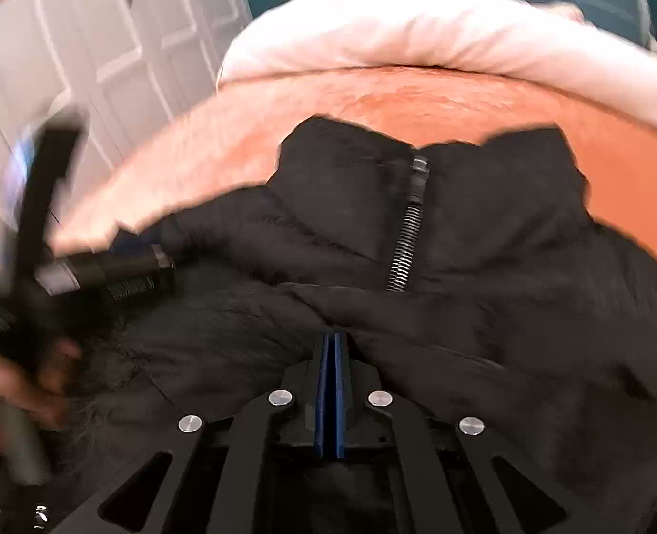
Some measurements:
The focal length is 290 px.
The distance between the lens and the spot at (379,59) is 21 inches.
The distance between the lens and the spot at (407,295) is 5 inches.
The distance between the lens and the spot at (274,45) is 23 inches.
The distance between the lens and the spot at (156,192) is 13 inches.
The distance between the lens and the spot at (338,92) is 18 inches.
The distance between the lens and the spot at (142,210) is 12 inches.
